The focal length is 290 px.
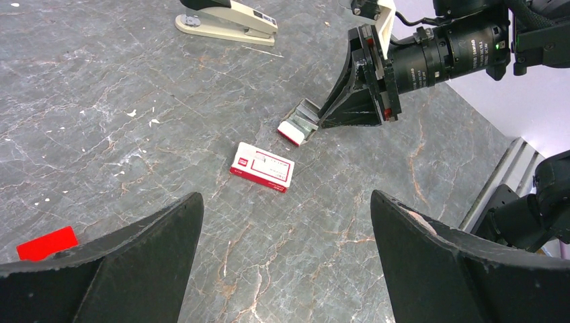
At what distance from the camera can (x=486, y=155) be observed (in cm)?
53.5

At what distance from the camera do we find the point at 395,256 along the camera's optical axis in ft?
0.38

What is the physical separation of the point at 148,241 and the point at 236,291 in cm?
19.3

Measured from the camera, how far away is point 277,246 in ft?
0.97

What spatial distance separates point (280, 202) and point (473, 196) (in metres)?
0.33

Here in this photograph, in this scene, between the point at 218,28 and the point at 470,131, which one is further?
the point at 470,131

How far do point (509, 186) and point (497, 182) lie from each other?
0.03m

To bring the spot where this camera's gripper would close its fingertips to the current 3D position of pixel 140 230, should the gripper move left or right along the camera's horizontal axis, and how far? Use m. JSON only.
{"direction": "left", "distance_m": 0.047}

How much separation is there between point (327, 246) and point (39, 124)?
1.024 ft

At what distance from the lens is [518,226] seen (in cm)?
38.3

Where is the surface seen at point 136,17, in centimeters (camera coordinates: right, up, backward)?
(-21.5, 20.4, -40.5)

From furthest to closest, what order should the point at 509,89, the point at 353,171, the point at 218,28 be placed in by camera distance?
the point at 509,89
the point at 218,28
the point at 353,171

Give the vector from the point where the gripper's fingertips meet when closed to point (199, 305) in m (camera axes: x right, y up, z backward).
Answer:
(-0.074, -0.102, -0.095)

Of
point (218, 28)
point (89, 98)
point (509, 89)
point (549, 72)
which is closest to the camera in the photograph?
point (89, 98)

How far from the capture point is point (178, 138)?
32.5 centimetres

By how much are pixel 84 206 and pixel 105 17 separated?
27.2 centimetres

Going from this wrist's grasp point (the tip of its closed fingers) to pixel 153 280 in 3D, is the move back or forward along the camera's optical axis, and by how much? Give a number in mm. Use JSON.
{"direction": "back", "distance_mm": 56}

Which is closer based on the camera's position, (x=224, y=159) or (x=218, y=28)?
(x=224, y=159)

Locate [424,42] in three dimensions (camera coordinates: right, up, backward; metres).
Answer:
(0.134, 0.120, -0.288)

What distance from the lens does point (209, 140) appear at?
0.34 metres

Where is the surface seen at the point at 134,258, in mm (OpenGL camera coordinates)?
(-44, -27, -82)

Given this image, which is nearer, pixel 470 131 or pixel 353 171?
pixel 353 171

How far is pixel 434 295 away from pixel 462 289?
0.01 meters

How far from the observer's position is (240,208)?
0.31 m

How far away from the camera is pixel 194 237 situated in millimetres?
135

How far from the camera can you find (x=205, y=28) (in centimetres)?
43.1

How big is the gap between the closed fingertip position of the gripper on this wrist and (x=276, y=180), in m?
0.17
